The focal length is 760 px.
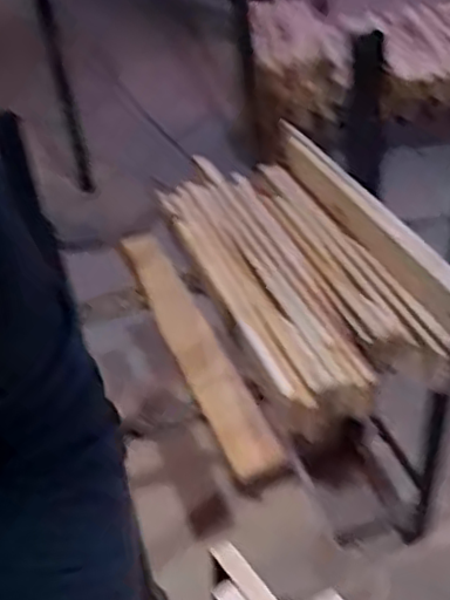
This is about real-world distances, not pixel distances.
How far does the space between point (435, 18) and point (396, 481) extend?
158.9cm

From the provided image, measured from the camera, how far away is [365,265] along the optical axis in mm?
1030

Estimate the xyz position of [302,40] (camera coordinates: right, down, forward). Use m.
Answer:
(0.217, -0.722, 2.188)

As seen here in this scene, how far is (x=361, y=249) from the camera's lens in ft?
3.433

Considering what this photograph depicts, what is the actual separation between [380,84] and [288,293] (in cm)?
140.2

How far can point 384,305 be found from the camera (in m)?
0.973

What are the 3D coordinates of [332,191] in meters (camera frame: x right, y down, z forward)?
(0.154, -0.154, 1.110)

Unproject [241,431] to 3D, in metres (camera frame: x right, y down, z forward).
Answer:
(0.020, 0.151, 0.857)

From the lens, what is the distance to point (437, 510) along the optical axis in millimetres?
1367

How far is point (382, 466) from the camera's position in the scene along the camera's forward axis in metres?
1.404

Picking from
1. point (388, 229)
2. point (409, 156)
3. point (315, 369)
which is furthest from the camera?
point (409, 156)

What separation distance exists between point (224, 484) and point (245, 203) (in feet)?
1.464

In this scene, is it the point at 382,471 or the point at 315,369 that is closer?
the point at 315,369

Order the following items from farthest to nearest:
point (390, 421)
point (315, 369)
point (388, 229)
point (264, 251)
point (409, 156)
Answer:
point (409, 156) > point (390, 421) > point (264, 251) > point (388, 229) > point (315, 369)

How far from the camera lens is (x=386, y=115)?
2.245m

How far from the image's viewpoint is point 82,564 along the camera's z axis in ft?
1.033

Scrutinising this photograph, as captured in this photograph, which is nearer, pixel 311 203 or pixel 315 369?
pixel 315 369

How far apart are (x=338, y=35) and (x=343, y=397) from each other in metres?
1.608

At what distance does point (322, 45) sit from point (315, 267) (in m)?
1.322

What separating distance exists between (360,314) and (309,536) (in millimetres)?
425

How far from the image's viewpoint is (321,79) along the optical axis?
210.4 centimetres

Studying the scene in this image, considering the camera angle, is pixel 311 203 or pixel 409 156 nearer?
pixel 311 203

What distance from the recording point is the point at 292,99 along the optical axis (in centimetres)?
209.4
